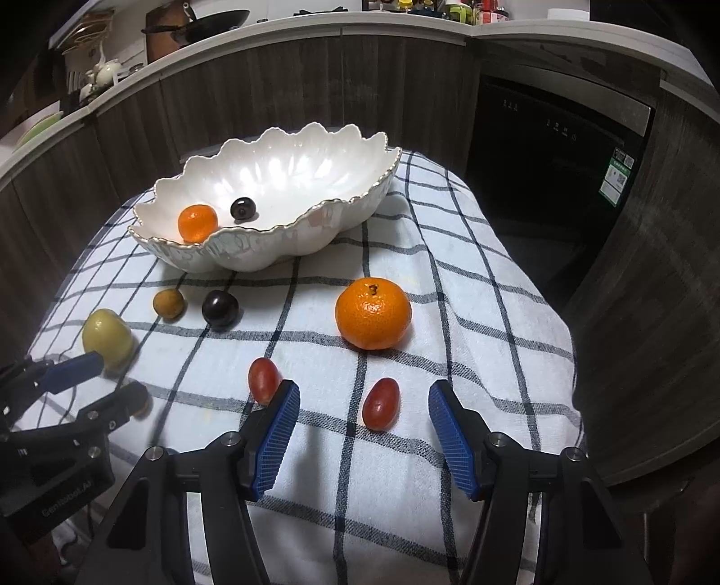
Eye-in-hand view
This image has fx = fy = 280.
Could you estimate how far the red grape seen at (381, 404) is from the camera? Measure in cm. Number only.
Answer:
13.6
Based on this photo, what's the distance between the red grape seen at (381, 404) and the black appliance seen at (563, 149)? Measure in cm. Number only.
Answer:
52.5
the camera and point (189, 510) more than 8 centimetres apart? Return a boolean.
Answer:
true
